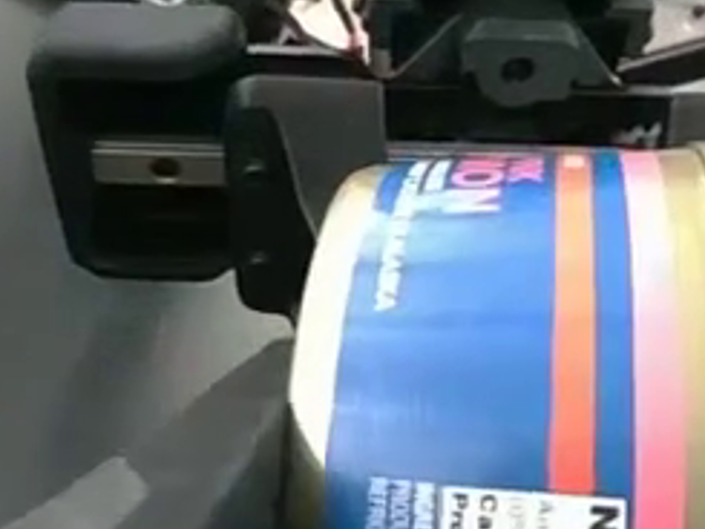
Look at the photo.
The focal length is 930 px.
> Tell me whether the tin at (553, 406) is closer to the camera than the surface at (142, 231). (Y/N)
Y
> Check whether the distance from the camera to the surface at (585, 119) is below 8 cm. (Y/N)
N
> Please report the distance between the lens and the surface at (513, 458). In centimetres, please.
Roughly 8.1 cm from the viewpoint.
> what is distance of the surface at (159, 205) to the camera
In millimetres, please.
196 mm from the camera.
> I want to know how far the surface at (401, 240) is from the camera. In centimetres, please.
Somewhere near 9.7 cm.
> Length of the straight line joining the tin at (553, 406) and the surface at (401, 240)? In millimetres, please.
About 24 mm apart.
